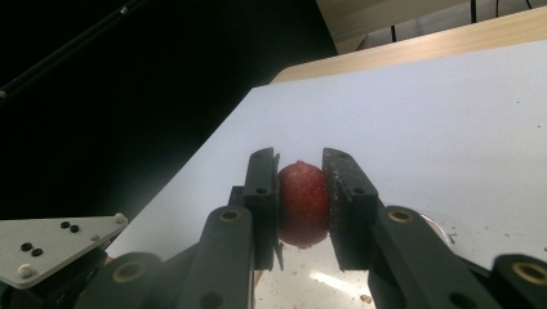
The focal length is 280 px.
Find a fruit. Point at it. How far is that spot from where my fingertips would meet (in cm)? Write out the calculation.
Where the fingertips would meet: pixel (295, 170), depth: about 11.2 cm
Fruit: pixel (302, 228), depth: about 9.1 cm
Forward = object depth - fingertip depth = 9.1 - 11.2 = -2.1 cm
Right of the fingertips: about 0.1 cm
Down from the fingertips: about 1.8 cm
Total distance = sqrt(forward^2 + right^2 + down^2) = sqrt((-2.1)^2 + 0.1^2 + 1.8^2) = 2.8 cm
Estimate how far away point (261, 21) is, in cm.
117.1
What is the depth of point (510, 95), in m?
0.24
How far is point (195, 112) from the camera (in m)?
1.13
